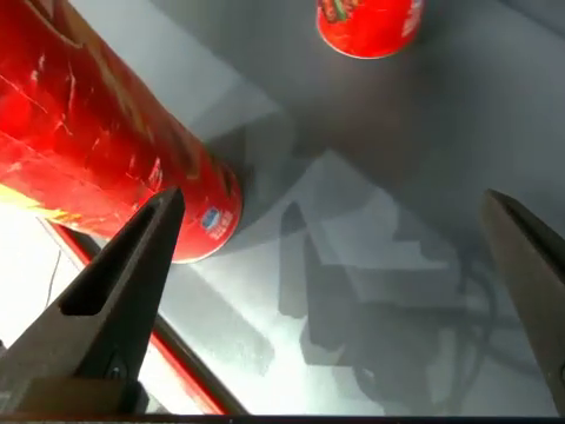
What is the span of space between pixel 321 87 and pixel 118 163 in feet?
0.59

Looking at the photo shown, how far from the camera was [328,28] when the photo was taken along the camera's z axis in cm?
25.0

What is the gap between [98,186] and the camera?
0.12m

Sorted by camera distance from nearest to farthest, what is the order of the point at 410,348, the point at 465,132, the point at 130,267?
the point at 130,267
the point at 410,348
the point at 465,132

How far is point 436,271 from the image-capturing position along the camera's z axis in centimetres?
21.7

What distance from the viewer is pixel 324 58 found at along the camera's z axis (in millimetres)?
273

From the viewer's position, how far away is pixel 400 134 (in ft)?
0.81

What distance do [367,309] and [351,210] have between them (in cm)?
6.0

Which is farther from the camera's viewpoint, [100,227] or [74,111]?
[100,227]

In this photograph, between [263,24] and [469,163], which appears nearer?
[469,163]

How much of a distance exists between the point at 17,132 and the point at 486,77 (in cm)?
26.6

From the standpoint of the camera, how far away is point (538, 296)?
0.09m

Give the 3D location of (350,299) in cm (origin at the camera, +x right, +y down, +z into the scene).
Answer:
(3.9, 5.0, 21.8)

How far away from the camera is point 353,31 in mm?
235

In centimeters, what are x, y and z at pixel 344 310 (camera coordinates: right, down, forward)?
(3.5, 5.6, 21.7)

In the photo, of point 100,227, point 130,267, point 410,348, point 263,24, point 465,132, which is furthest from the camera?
point 263,24

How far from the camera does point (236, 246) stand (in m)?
0.24

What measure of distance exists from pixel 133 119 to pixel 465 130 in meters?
0.21

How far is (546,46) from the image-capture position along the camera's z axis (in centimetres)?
25.2

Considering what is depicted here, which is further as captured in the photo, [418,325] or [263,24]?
[263,24]

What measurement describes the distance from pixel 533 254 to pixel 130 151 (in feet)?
0.38

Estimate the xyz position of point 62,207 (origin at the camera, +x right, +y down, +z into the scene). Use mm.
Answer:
(-66, -1, 120)

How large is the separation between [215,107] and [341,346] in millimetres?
177
